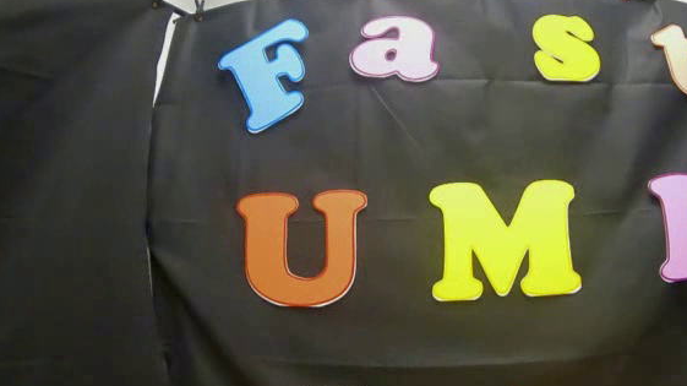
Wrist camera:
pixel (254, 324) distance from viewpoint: 88.5 cm
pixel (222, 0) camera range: 119.1 cm
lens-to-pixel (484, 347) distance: 76.0 cm
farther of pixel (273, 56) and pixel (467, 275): pixel (273, 56)
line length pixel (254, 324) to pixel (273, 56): 82.0 cm
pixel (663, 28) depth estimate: 79.5 cm
